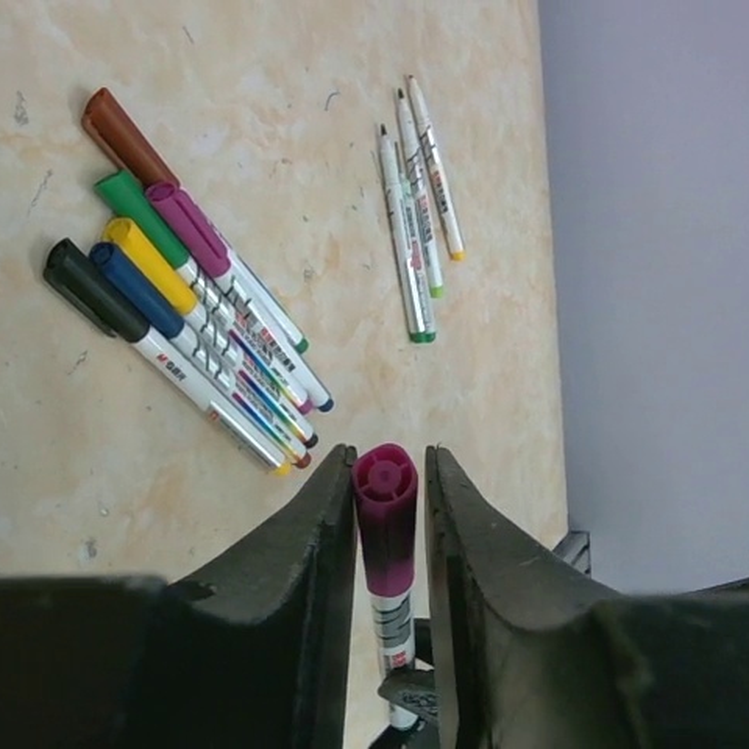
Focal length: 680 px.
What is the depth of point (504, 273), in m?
0.59
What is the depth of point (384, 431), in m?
0.41
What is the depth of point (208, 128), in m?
0.28
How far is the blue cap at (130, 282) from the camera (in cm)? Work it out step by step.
Actual span ≈ 4.2 cm
Edge pixels: (96, 245), (178, 334)
Span in the image = √((178 - 96)² + (334 - 245)²) = 121 px
Depth = focal length · actual span / span in the image = 680 · 4.2 / 121 = 23.6 cm
